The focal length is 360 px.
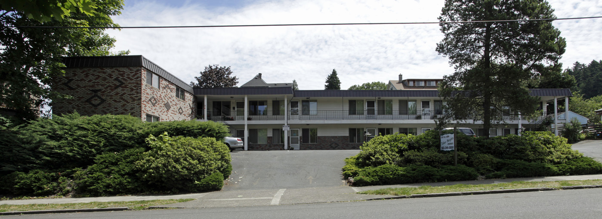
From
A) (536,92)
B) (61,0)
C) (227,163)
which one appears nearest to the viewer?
(61,0)

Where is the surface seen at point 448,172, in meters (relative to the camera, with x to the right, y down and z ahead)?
(5.03, 2.15, 12.21)

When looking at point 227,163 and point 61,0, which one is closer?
point 61,0

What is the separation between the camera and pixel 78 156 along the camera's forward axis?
1238 cm

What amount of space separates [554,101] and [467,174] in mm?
21958

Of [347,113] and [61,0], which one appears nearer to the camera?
[61,0]

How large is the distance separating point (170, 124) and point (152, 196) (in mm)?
3893

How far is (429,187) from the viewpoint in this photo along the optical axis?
1046 centimetres

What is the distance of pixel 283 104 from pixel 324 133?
4.04 m

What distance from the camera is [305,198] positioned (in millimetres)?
9562

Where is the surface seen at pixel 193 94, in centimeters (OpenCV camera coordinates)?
(-785, -112, 2625)

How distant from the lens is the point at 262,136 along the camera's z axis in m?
28.8

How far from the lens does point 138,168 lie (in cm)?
1172

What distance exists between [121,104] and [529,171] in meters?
17.5

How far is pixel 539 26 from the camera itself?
14891 millimetres

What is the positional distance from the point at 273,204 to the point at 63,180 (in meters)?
7.59

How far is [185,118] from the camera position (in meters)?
24.2

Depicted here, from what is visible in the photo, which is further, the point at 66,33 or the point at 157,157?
the point at 66,33

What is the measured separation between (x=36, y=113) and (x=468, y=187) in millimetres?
18036

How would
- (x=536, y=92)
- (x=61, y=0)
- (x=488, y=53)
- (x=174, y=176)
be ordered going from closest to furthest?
(x=61, y=0)
(x=174, y=176)
(x=488, y=53)
(x=536, y=92)

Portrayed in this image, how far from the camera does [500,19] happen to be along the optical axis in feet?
48.6

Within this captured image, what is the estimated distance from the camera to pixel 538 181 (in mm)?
11094

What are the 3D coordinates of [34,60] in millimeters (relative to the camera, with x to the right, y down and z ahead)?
(-11274, -2082, 15148)
